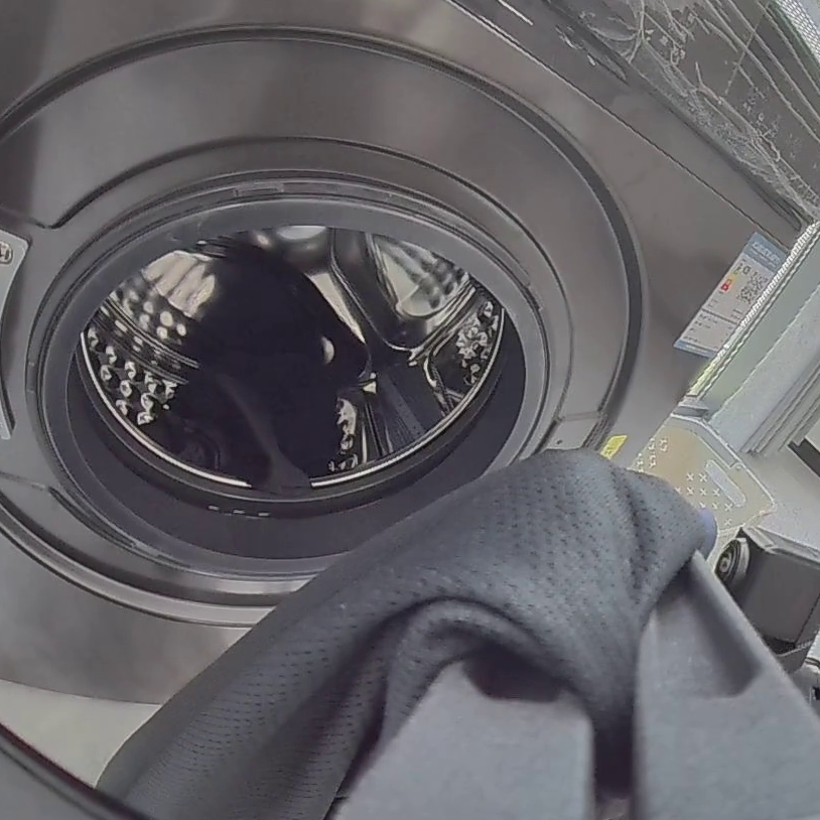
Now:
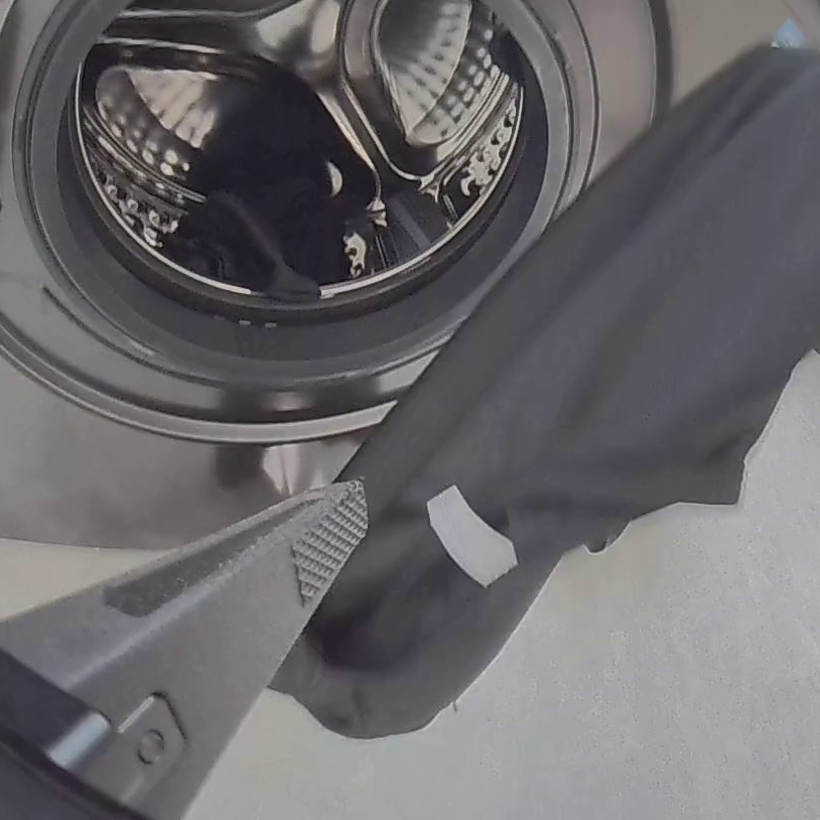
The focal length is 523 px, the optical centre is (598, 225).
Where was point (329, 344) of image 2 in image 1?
[319, 539]
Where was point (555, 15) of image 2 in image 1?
[527, 268]
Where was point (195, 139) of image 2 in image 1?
[191, 308]
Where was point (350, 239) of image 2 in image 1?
[341, 410]
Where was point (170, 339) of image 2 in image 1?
[170, 537]
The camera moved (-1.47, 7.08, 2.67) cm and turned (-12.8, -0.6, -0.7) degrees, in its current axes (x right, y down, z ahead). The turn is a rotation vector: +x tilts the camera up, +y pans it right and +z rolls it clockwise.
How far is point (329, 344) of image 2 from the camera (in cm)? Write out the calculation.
In image 1: (319, 539)
Lens distortion: too large to triangulate
Estimated depth: about 36.3 cm
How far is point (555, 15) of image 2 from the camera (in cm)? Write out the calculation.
In image 1: (527, 268)
Lens distortion: too large to triangulate
Estimated depth: about 27.6 cm
